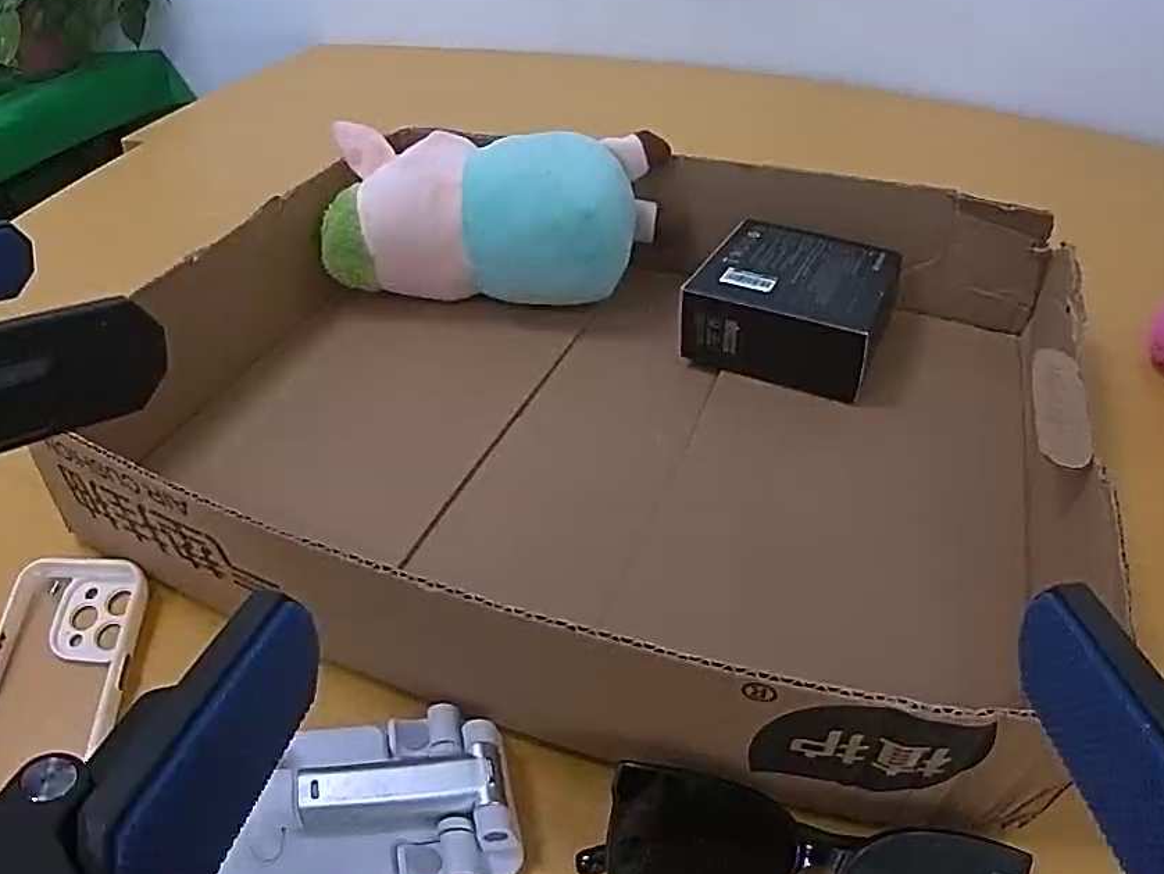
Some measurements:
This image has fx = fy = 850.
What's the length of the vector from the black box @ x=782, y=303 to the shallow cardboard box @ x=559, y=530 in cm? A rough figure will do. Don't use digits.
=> Sixteen centimetres
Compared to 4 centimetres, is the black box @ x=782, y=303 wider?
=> Yes
